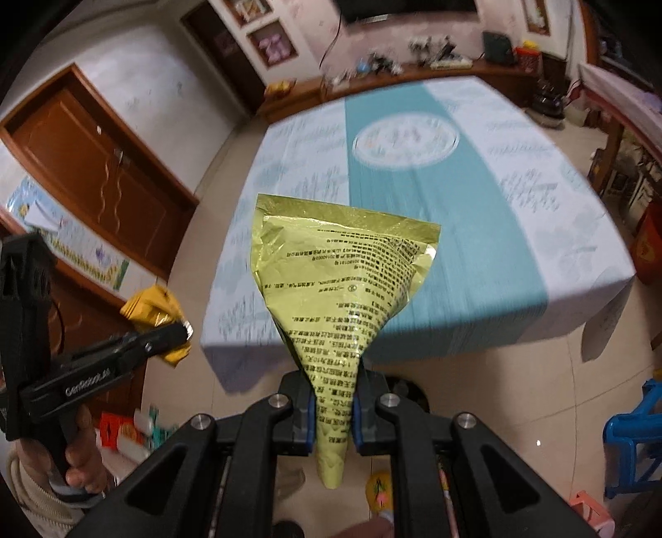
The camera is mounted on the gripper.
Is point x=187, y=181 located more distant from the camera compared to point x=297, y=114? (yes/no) Yes
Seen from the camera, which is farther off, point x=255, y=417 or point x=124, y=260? Point x=124, y=260.
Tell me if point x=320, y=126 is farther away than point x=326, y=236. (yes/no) Yes
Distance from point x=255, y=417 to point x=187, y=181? Roughly 264cm in a straight line.
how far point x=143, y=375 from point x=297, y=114 Estimated: 212cm.
